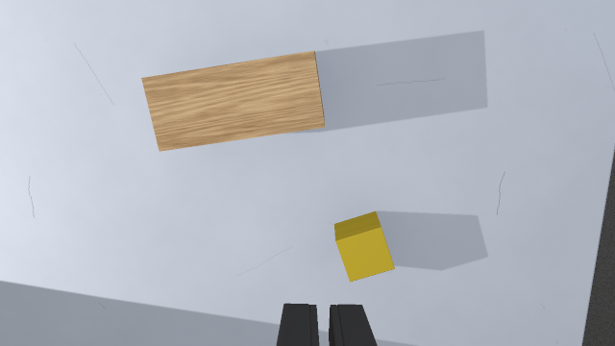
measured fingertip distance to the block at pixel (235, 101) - 126 millimeters
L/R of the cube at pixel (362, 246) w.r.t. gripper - right
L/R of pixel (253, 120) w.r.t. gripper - left
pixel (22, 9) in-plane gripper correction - 173 millimeters to the left, 114 millimeters up
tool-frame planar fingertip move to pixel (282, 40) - 18 millimeters to the left, 96 millimeters up
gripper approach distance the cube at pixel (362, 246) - 112 millimeters
